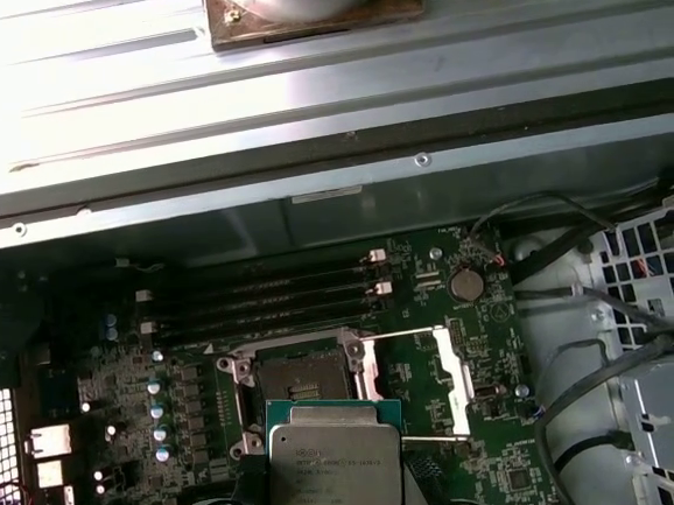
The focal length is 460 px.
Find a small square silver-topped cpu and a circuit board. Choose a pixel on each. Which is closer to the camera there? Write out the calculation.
Small square silver-topped cpu: pixel (336, 469), depth ~ 14.3 cm
Circuit board: pixel (152, 346), depth ~ 28.5 cm
Comparison: 14.3 < 28.5
Closer: small square silver-topped cpu
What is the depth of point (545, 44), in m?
0.327
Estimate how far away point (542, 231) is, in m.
0.313
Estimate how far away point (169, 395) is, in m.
0.294
